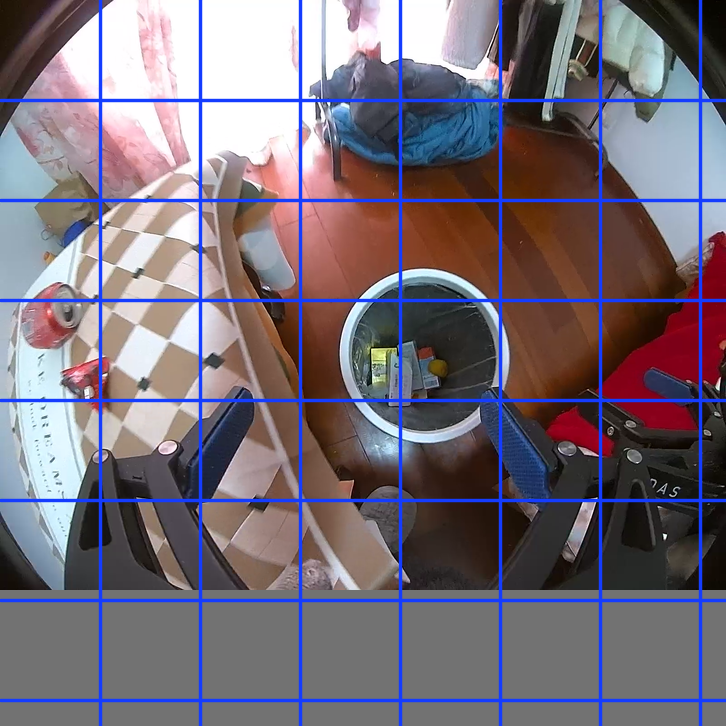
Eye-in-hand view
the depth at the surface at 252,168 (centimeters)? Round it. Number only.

86

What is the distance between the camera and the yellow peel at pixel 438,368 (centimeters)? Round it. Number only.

56

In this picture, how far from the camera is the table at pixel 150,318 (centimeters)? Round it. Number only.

21

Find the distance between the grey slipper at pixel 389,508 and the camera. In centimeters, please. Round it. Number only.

47

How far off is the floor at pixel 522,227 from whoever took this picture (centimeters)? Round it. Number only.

79

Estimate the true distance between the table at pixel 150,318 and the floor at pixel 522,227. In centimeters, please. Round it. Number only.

97

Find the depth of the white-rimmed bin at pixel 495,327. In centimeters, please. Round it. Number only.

39

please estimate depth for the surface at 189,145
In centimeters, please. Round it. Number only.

65

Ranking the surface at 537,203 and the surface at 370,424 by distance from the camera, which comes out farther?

surface at 537,203

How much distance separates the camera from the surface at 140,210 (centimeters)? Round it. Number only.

25

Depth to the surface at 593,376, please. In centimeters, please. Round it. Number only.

63

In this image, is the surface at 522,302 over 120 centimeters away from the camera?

no

